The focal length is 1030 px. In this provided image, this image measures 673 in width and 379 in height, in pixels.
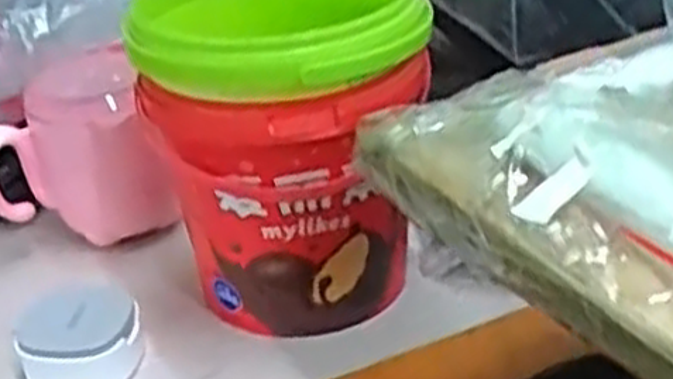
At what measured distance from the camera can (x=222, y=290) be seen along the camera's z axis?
49.3cm

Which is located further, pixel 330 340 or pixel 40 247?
pixel 40 247

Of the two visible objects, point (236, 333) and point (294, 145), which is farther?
point (236, 333)

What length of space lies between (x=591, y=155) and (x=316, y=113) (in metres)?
0.145

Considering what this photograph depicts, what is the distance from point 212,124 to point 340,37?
0.066m

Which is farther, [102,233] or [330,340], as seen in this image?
[102,233]

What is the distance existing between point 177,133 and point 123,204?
5.45 inches

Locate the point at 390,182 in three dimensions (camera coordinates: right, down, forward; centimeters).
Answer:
(1.9, -0.2, 36.4)

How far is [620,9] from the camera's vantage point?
0.478 metres

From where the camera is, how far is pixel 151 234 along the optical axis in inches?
23.16

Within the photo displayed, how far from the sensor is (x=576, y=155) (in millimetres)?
313

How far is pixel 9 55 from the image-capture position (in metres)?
0.592

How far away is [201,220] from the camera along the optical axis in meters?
0.477

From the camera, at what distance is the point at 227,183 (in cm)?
45.3

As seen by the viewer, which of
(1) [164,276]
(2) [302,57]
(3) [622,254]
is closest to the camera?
(3) [622,254]

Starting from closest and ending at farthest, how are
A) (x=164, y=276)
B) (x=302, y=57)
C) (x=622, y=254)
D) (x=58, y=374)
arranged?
(x=622, y=254) < (x=302, y=57) < (x=58, y=374) < (x=164, y=276)

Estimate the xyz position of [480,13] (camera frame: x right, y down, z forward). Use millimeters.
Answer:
(67, -82, 485)

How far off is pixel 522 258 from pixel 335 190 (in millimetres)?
159

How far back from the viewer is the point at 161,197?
567 mm

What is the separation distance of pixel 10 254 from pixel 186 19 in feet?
0.652

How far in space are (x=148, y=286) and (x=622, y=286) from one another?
0.330 metres

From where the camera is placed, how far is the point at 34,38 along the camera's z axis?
58.7cm

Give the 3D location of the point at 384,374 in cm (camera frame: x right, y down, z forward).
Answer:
(2.1, 8.3, 45.4)
